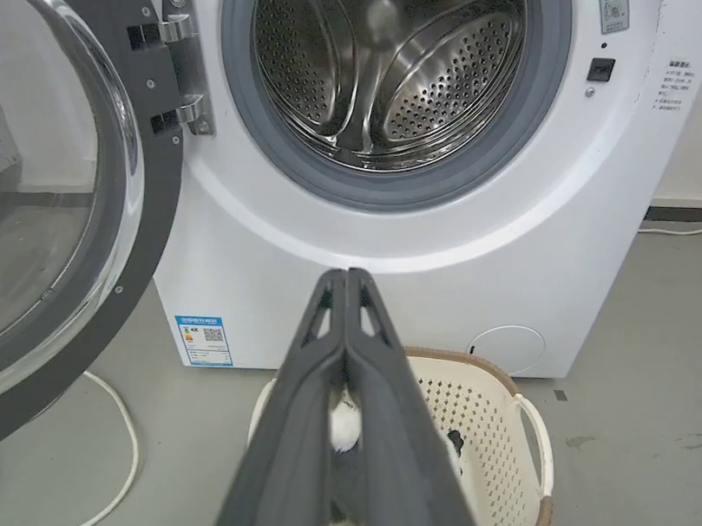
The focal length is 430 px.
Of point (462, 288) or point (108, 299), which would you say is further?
point (462, 288)

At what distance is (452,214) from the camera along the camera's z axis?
50.4 centimetres

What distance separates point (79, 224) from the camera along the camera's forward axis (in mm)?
347

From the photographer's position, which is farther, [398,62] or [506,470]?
[398,62]

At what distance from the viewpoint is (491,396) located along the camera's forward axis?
0.522m

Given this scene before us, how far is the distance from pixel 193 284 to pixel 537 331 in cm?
48.0

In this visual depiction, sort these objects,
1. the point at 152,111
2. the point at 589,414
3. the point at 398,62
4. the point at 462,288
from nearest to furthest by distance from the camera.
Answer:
1. the point at 152,111
2. the point at 462,288
3. the point at 589,414
4. the point at 398,62

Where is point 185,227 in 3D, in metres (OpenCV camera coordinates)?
(-0.201, -0.042, 0.512)

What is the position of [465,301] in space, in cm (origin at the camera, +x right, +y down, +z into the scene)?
(15.2, 5.2, 56.1)

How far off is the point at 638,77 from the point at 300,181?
1.192 ft

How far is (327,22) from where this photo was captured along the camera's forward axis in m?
0.705

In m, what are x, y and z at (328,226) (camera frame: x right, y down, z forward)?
(-0.029, -0.044, 0.524)

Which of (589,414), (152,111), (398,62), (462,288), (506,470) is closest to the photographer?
(152,111)

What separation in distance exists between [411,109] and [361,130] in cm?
10.4

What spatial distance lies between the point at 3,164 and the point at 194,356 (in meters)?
0.414

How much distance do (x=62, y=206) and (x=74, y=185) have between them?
19 mm

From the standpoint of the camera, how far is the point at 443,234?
1.704 ft

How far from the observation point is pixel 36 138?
0.307m

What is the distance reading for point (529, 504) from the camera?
1.337 feet

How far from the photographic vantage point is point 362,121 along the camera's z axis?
2.631 ft

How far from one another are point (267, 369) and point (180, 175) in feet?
1.250

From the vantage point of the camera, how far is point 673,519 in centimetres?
51.3

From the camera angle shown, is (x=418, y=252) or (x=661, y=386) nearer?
(x=418, y=252)
